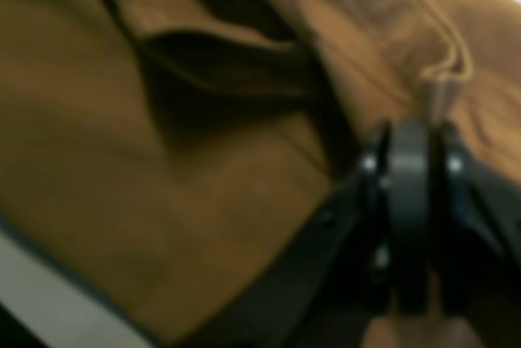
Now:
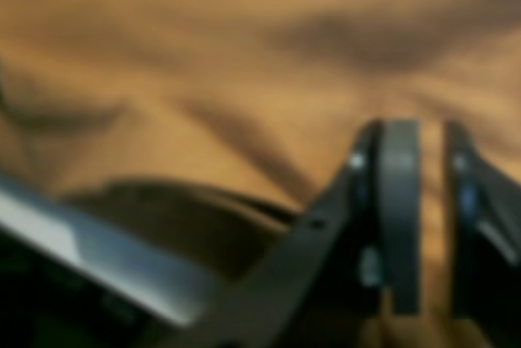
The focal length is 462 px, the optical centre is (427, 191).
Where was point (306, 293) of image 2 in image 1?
on the gripper
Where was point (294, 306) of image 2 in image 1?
on the gripper
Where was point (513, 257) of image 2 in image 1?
on the gripper
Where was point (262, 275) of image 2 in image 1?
on the gripper
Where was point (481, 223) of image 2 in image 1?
on the gripper
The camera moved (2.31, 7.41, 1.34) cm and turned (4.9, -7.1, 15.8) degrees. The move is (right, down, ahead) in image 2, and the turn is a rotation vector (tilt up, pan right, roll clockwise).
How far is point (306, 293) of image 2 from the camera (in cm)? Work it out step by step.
In image 1: it moves with the camera, so can't triangulate
Depth by eye ~ 6.8 cm
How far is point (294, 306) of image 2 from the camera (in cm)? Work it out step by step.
In image 1: it moves with the camera, so can't triangulate
Depth by eye ~ 6.5 cm
